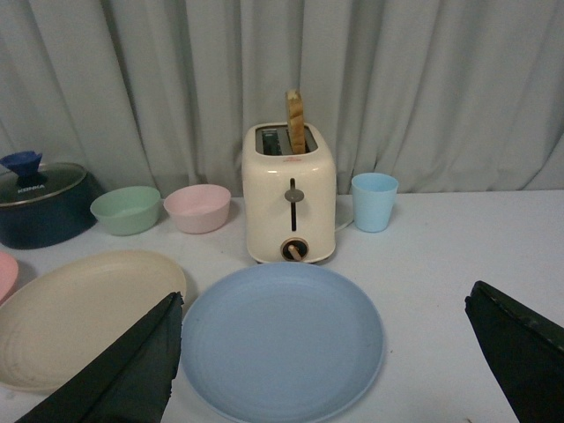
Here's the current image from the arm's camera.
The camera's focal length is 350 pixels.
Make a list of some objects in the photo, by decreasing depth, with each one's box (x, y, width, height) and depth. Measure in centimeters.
1. green bowl: [90, 186, 71, 49]; 68.5 cm
2. pink bowl: [164, 184, 67, 50]; 68.3 cm
3. gray curtain: [0, 0, 564, 197]; 60.3 cm
4. dark blue pot: [0, 164, 102, 85]; 56.9 cm
5. light blue cup: [352, 173, 46, 60]; 56.1 cm
6. pink bowl: [0, 251, 19, 54]; 51.8 cm
7. bread slice: [286, 89, 20, 65]; 48.9 cm
8. cream toaster: [241, 122, 96, 141]; 43.8 cm
9. beige plate: [0, 250, 186, 142]; 43.3 cm
10. blue plate: [181, 263, 202, 160]; 40.4 cm

